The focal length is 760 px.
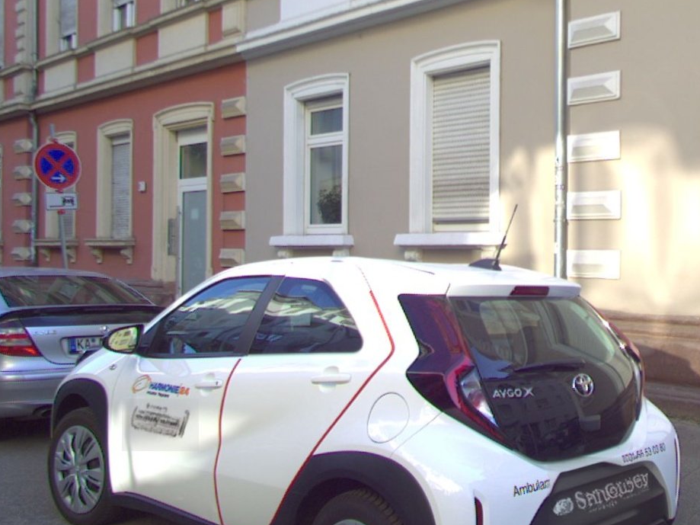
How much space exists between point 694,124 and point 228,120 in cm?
730

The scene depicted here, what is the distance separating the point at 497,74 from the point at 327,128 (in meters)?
3.55

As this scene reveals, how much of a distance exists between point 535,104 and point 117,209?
9224mm

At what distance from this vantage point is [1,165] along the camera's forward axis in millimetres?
17718

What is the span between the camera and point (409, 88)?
8794mm

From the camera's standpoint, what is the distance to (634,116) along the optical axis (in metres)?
6.40

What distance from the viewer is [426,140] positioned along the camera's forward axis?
865cm

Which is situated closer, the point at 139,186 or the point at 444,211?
the point at 444,211

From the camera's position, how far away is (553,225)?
7.31 meters

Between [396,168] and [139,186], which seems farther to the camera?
[139,186]

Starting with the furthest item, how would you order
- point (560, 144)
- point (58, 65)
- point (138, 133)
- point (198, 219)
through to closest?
1. point (58, 65)
2. point (138, 133)
3. point (198, 219)
4. point (560, 144)

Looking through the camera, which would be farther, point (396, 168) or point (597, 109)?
point (396, 168)

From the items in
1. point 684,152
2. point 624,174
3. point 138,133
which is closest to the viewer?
point 684,152

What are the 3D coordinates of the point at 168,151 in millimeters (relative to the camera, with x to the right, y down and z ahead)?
(-2879, -1780, 13081)

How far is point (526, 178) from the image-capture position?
7.52 meters

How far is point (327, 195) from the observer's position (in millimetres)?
10739

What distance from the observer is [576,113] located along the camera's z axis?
6.88 meters

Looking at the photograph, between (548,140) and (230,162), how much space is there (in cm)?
561

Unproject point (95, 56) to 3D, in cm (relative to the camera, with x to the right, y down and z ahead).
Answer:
(-450, -365, 1465)

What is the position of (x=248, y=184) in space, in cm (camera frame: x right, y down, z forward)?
(-138, -109, 1118)

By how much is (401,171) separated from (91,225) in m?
8.04

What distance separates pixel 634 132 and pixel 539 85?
1338 mm

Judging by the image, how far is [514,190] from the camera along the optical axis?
7619mm
